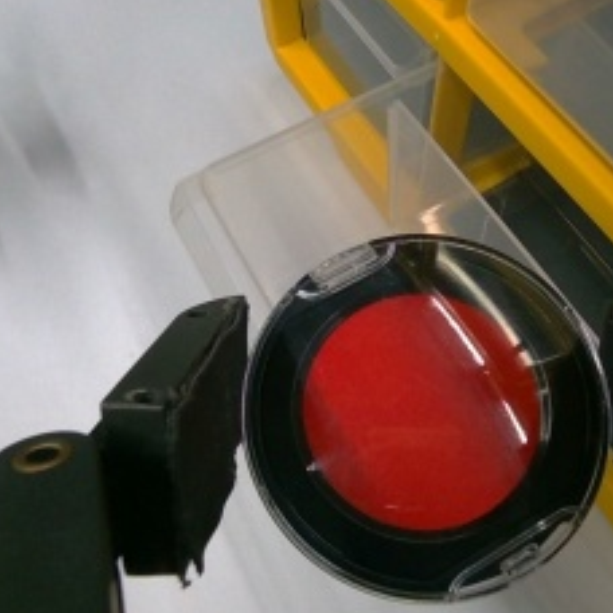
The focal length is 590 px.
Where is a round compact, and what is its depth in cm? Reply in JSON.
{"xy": [426, 428], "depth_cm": 8.2}
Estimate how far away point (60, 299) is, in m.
0.268
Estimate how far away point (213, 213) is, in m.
0.165
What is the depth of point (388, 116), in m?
0.199
